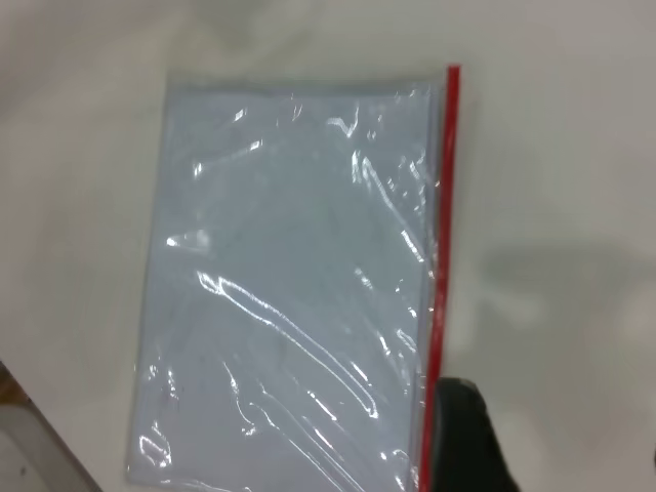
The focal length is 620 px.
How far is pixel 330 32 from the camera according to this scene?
1.547 ft

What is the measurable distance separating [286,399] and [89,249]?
0.655 feet

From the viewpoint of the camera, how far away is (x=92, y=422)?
495 millimetres

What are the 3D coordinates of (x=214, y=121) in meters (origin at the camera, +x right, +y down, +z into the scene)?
(-0.084, -0.101, 0.487)

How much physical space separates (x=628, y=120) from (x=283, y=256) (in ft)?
0.846

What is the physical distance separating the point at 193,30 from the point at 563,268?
0.331m

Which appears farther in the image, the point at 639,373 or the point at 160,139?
the point at 160,139

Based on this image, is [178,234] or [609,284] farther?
[178,234]

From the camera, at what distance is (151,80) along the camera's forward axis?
501mm

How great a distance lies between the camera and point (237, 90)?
0.484 metres

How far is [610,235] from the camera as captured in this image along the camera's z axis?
1.396 ft

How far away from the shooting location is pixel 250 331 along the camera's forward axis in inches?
18.62

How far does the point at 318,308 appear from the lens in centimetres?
46.3

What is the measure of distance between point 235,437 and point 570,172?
12.12 inches

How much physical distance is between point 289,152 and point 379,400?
0.643 feet

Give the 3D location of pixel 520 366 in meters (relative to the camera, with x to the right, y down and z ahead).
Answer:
(0.137, 0.080, 0.433)

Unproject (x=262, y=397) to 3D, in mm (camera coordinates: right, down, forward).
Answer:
(-45, 110, 468)

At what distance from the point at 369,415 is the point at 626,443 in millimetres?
172

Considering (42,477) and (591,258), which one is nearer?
(591,258)

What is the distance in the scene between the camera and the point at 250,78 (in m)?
0.482

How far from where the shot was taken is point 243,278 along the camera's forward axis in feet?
1.563
